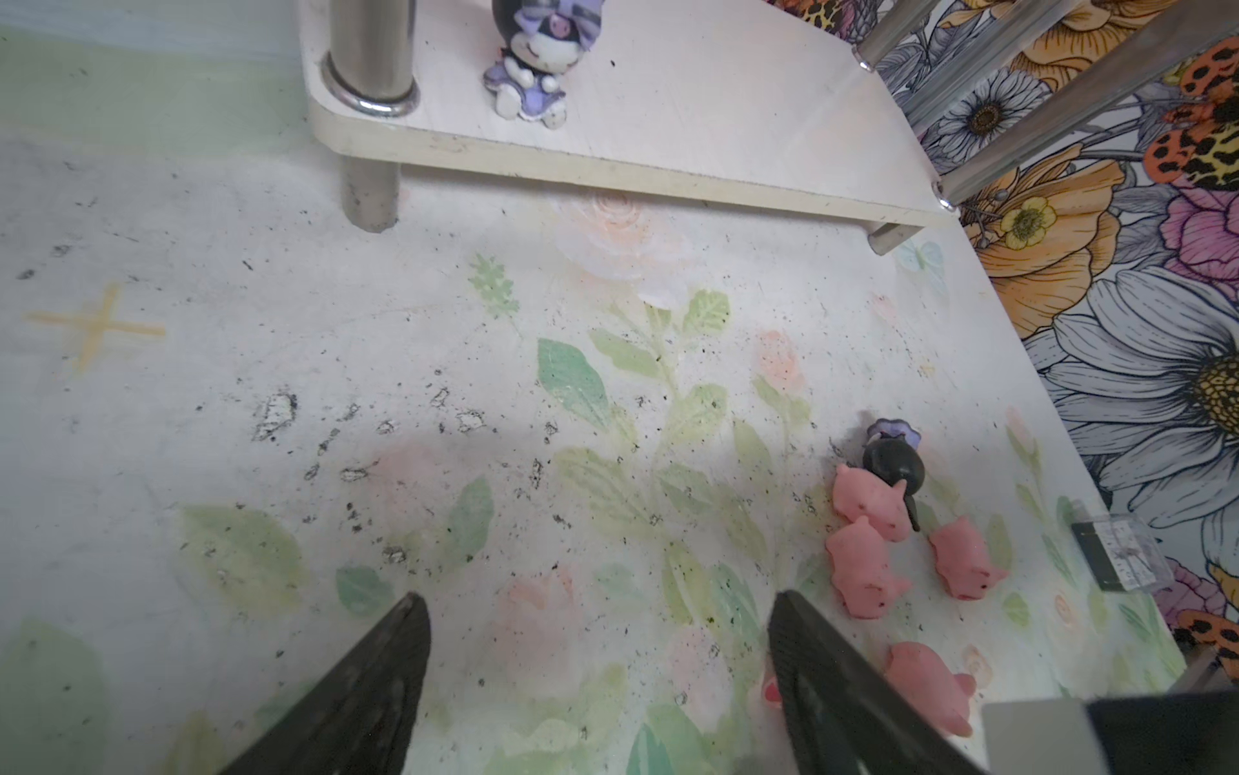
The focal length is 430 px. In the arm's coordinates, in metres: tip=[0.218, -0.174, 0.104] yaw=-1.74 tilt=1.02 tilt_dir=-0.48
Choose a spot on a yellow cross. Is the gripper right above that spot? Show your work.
Yellow cross: pixel (92, 324)
Spot straight below the gripper: (492, 621)
Gap right in the image ≈ -0.145 m
Gap up in the image ≈ 0.084 m
Image right, in the arm's axes = (cos(yaw), sin(yaw)) = (cos(-1.74), sin(-1.74)) = (-0.168, -0.986)
Image up, in the arm's axes = (-sin(yaw), cos(yaw)) = (0.986, -0.168)
Move = gap right * image right + gap up * image up = -0.145 * (-0.168, -0.986) + 0.084 * (0.986, -0.168) = (0.107, 0.129) m
New position = tip + move = (0.218, -0.174) + (0.107, 0.129) = (0.325, -0.045) m
Distance to move = sqrt(0.107^2 + 0.129^2) = 0.168 m
Lined up (within 0.02 m)? 0.168 >= 0.02, so no
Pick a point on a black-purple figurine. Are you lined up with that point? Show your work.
Black-purple figurine: pixel (548, 30)
Spot straight below the gripper: (492, 621)
Gap right in the image ≈ -0.026 m (as if seen from straight overhead; perspective puts the point's pixel right of the landing spot)
Gap up in the image ≈ 0.170 m
Image right, in the arm's axes = (cos(yaw), sin(yaw)) = (cos(-1.74), sin(-1.74)) = (-0.168, -0.986)
Image up, in the arm's axes = (-sin(yaw), cos(yaw)) = (0.986, -0.168)
Move = gap right * image right + gap up * image up = -0.026 * (-0.168, -0.986) + 0.170 * (0.986, -0.168) = (0.172, -0.003) m
New position = tip + move = (0.218, -0.174) + (0.172, -0.003) = (0.390, -0.177) m
Distance to move = sqrt(0.172^2 + (-0.003)^2) = 0.172 m
Lined up (within 0.02 m)? 0.172 >= 0.02, so no
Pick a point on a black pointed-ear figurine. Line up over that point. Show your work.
Black pointed-ear figurine: pixel (892, 461)
Spot straight below the gripper: (492, 621)
Gap right in the image ≈ 0.237 m
Gap up in the image ≈ 0.081 m
Image right, in the arm's axes = (cos(yaw), sin(yaw)) = (cos(-1.74), sin(-1.74)) = (-0.168, -0.986)
Image up, in the arm's axes = (-sin(yaw), cos(yaw)) = (0.986, -0.168)
Move = gap right * image right + gap up * image up = 0.237 * (-0.168, -0.986) + 0.081 * (0.986, -0.168) = (0.040, -0.247) m
New position = tip + move = (0.218, -0.174) + (0.040, -0.247) = (0.258, -0.421) m
Distance to move = sqrt(0.040^2 + (-0.247)^2) = 0.250 m
Lined up already (within 0.02 m)? 0.250 >= 0.02, so no
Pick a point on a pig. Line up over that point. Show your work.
Pig: pixel (961, 555)
Spot straight below the gripper: (492, 621)
Gap right in the image ≈ 0.304 m
Gap up in the image ≈ 0.033 m
Image right, in the arm's axes = (cos(yaw), sin(yaw)) = (cos(-1.74), sin(-1.74)) = (-0.168, -0.986)
Image up, in the arm's axes = (-sin(yaw), cos(yaw)) = (0.986, -0.168)
Move = gap right * image right + gap up * image up = 0.304 * (-0.168, -0.986) + 0.033 * (0.986, -0.168) = (-0.019, -0.305) m
New position = tip + move = (0.218, -0.174) + (-0.019, -0.305) = (0.199, -0.479) m
Distance to move = sqrt((-0.019)^2 + (-0.305)^2) = 0.306 m
Lined up already (within 0.02 m)? 0.306 >= 0.02, so no
